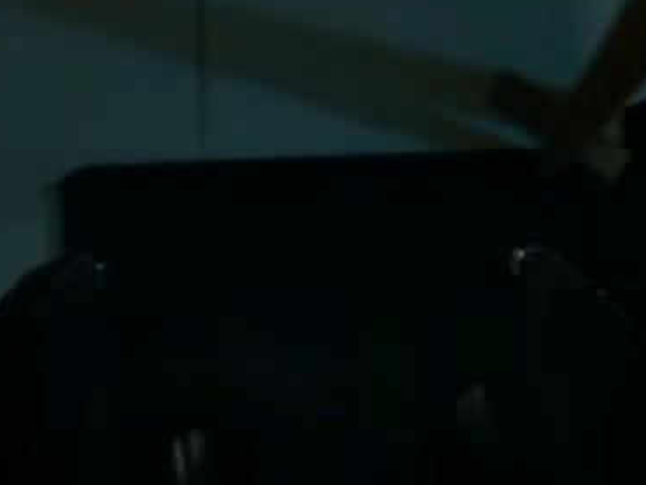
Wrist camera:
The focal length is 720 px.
what depth is pixel (x=606, y=70) at
Give it in centimeters. Tell me briefly. Looking through the camera, pixel (x=606, y=70) is about 53.9 cm away.
what depth is pixel (x=519, y=11) at
Give it in centimeters. Tell me briefly. Looking through the camera, pixel (x=519, y=11) is about 79.0 cm away.
what depth is pixel (x=613, y=83) at
Give it in centimeters. Tell me briefly. Looking through the camera, pixel (x=613, y=83) is about 54.0 cm away.
what depth is pixel (x=62, y=410) at
Give it in centimeters. Tell me briefly. Looking through the camera, pixel (x=62, y=410) is about 8.3 cm away.
what depth is pixel (x=340, y=11) at
Give it in centimeters. Tell me briefly. Looking through the camera, pixel (x=340, y=11) is about 75.1 cm away.
